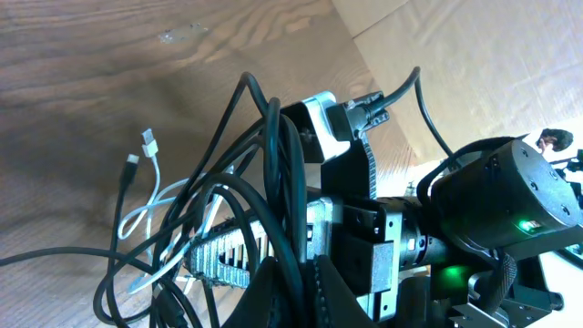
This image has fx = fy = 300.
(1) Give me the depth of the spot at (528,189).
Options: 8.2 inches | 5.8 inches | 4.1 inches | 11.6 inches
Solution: 5.8 inches
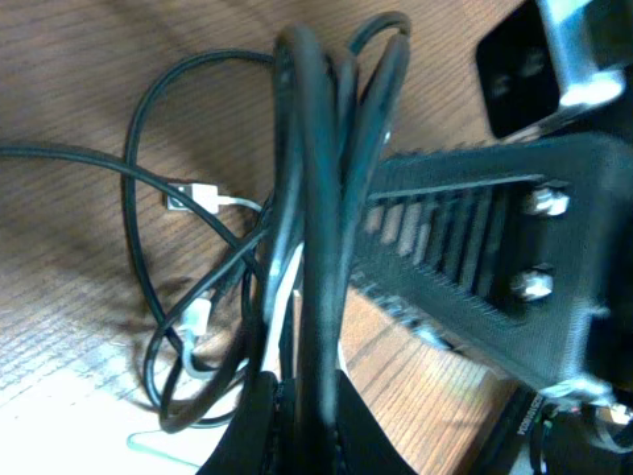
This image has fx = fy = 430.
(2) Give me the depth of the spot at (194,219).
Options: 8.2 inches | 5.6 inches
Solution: 8.2 inches
